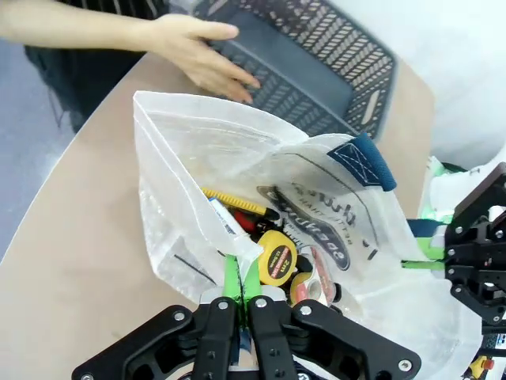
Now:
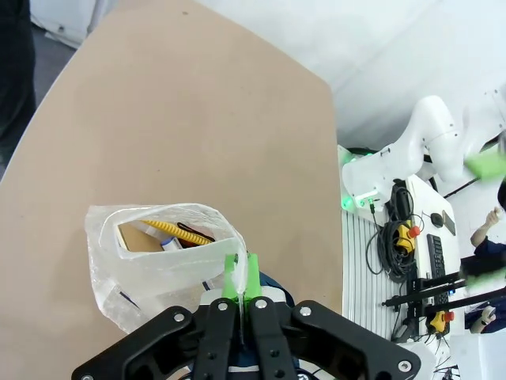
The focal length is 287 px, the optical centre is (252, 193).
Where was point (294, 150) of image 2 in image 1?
[384, 143]
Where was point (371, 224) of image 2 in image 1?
hidden
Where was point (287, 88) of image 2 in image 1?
hidden
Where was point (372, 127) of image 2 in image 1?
[472, 151]
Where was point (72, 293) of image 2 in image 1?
[139, 210]
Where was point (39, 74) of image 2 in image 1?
hidden
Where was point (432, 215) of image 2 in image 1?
out of view
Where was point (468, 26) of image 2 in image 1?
out of view
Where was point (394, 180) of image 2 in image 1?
hidden
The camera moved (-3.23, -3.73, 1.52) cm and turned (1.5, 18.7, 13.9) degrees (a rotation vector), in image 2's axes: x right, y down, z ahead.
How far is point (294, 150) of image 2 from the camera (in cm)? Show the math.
Match in image 1: (384, 143)
Lens distortion: too large to triangulate
Estimated depth ≈ 57.7 cm
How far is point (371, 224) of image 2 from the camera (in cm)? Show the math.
Match in image 1: hidden, so can't triangulate
Estimated depth ≈ 91.6 cm
